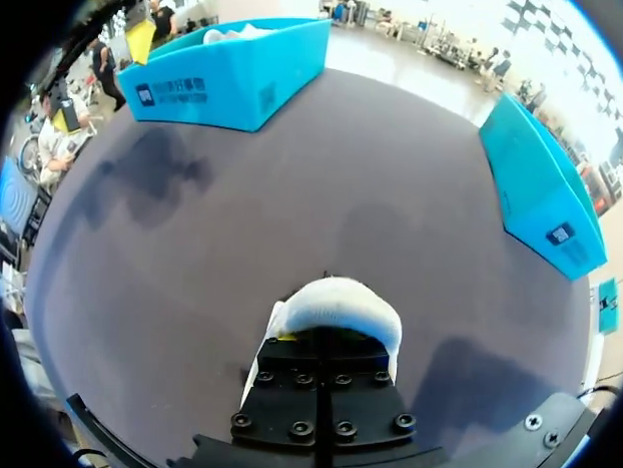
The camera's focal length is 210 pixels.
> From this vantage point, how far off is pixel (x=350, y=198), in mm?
It's about 228 mm away.
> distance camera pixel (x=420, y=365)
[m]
Estimated at 0.153 m.
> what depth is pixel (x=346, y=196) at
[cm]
Close to 22.9 cm.
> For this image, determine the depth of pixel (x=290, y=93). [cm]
Around 31.0 cm.
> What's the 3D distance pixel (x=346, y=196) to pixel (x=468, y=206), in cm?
Approximately 18.5 cm.
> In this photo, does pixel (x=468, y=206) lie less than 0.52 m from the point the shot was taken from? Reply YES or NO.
YES
